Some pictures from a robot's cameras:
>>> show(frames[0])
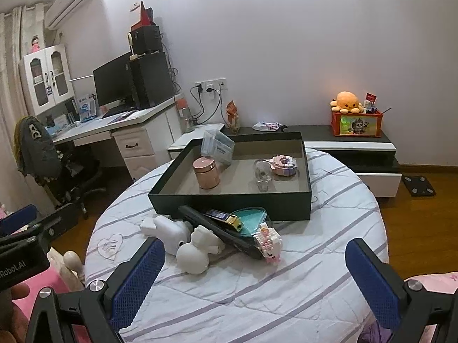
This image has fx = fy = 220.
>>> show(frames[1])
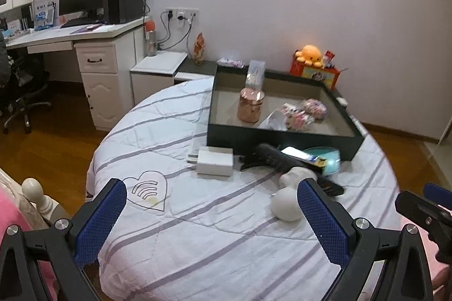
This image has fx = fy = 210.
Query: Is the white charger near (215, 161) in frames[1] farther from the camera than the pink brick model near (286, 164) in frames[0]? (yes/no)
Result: no
